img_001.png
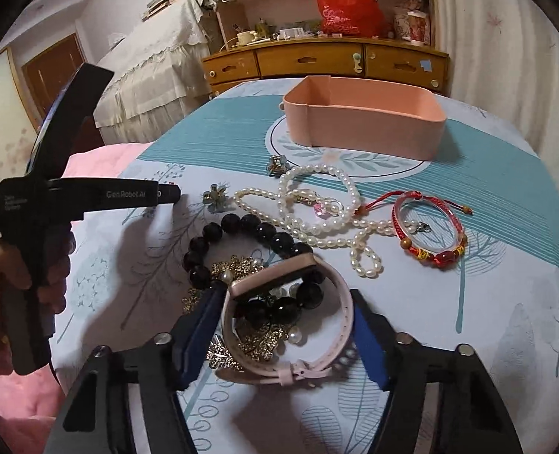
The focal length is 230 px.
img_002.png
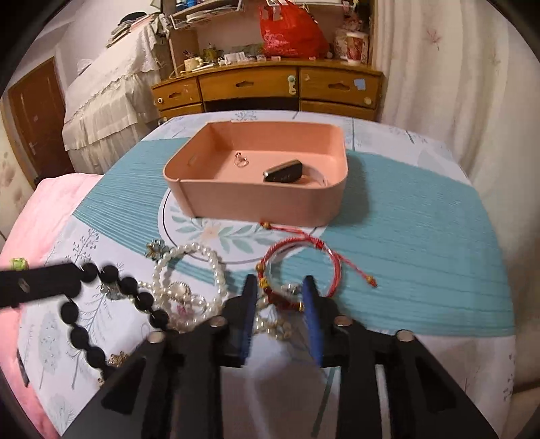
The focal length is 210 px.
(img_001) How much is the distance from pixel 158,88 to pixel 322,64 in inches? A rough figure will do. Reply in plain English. The vector from pixel 158,88 to pixel 322,64 has a length of 45 inches.
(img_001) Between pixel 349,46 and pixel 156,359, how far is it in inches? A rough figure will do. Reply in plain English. The straight-line distance between pixel 156,359 and pixel 349,46 is 45 inches.
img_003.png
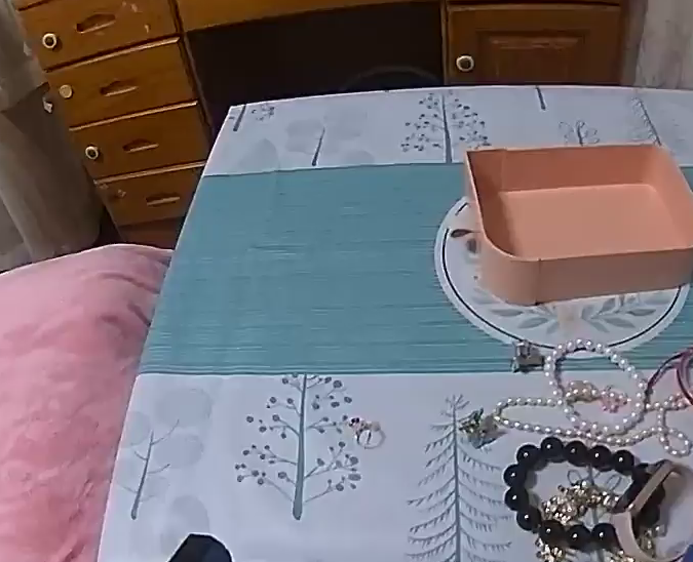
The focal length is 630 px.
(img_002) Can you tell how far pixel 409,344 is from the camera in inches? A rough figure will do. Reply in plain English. From the lens, pixel 409,344 is about 2 inches away.
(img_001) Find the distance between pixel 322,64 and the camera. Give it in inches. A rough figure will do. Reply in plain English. By my estimate, pixel 322,64 is 34 inches from the camera.
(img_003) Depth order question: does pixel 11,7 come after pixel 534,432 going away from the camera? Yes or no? Yes.
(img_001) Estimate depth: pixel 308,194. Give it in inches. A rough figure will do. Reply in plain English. Pixel 308,194 is at a depth of 7 inches.
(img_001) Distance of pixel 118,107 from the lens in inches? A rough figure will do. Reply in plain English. From the lens, pixel 118,107 is about 62 inches away.
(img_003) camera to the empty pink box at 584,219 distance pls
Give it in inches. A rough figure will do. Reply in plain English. Along the camera's viewing axis, the empty pink box at 584,219 is 20 inches out.
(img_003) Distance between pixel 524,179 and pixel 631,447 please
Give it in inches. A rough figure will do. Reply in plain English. Pixel 524,179 and pixel 631,447 are 10 inches apart.
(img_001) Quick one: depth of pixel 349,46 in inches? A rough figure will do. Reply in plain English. Pixel 349,46 lies at roughly 29 inches from the camera.
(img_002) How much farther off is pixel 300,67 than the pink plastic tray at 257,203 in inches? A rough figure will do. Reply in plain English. Relative to the pink plastic tray at 257,203, pixel 300,67 is further back by 21 inches.
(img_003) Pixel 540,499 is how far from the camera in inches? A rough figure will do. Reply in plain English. In camera coordinates, pixel 540,499 has a depth of 14 inches.
